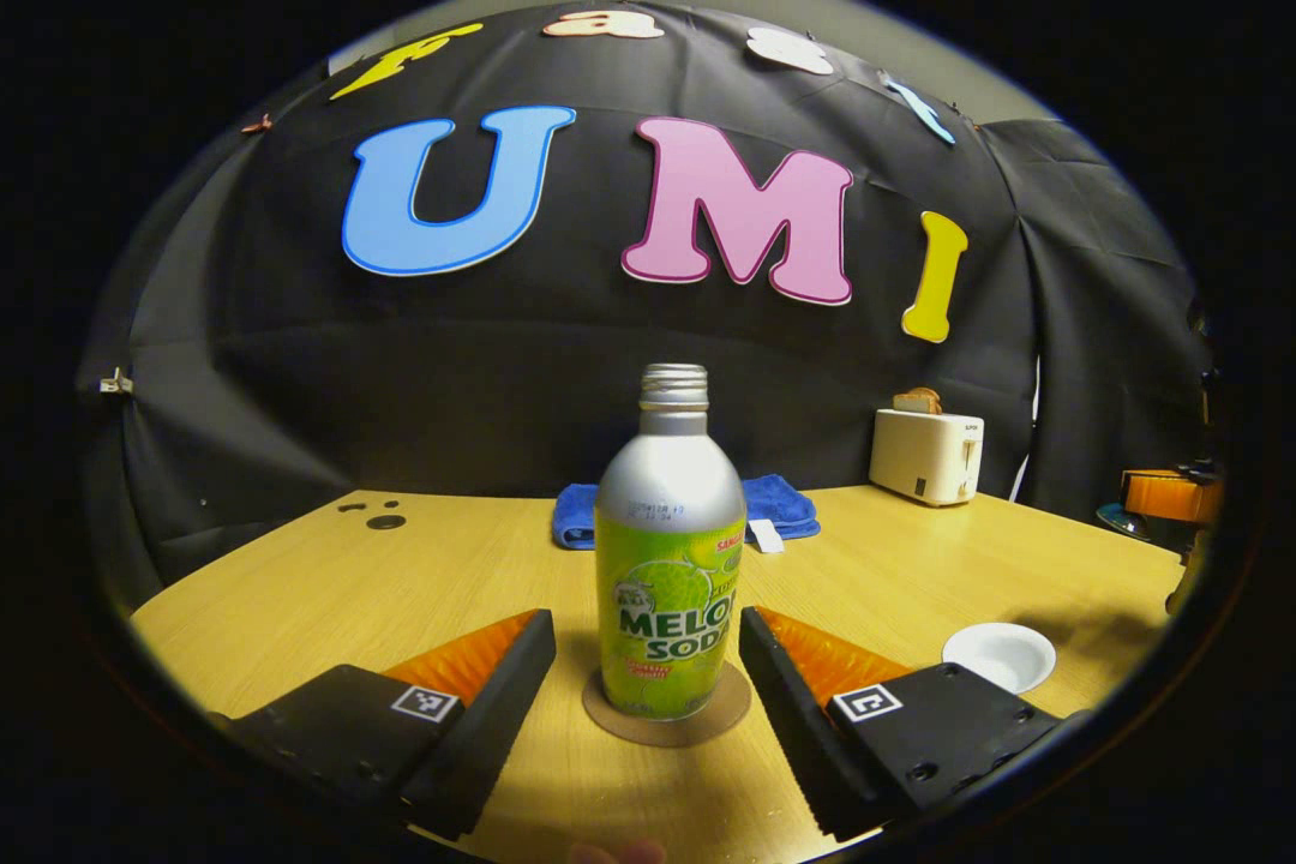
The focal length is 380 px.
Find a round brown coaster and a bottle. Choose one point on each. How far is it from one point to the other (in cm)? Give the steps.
Round brown coaster: at (720, 718), depth ~ 15.4 cm
Bottle: at (672, 514), depth ~ 13.3 cm
Offset in the image plane ~ 14.5 cm
Depth offset = 15.4 - 13.3 = 2.1 cm
Total distance = sqrt(offset in the image plane**2 + depth offset**2) = sqrt(14.5**2 + 2.1**2) = 14.7 cm
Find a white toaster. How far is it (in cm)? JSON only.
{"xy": [928, 445], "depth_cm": 49.0}
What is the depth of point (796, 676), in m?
0.092
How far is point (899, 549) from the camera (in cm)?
36.3
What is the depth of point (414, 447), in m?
0.464
